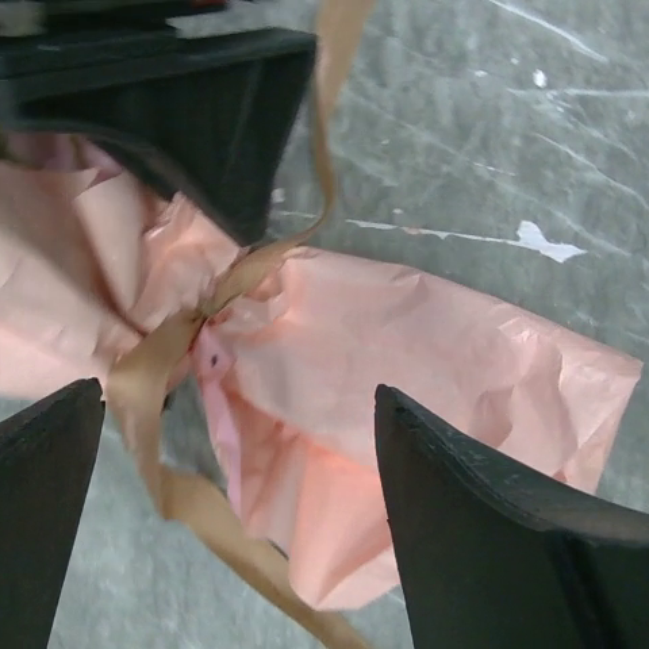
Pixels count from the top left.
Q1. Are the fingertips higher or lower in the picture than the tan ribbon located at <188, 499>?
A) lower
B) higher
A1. B

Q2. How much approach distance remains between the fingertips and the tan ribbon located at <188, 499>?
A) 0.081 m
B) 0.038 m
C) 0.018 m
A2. B

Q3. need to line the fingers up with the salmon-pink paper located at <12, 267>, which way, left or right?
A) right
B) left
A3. B

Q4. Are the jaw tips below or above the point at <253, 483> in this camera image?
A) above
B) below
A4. A

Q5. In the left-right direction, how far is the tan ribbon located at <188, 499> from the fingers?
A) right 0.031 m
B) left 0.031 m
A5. B

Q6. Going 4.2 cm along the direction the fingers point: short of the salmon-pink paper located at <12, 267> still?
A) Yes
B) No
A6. A

